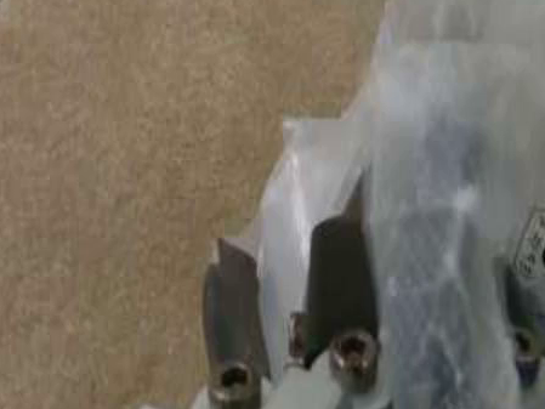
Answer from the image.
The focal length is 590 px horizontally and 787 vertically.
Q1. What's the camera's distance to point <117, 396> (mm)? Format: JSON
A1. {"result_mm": 364}

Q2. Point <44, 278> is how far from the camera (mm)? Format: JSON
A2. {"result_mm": 384}

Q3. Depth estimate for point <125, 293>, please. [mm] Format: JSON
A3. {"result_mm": 384}

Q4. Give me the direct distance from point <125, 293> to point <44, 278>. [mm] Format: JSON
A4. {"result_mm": 50}

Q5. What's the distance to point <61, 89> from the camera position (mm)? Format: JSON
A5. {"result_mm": 426}

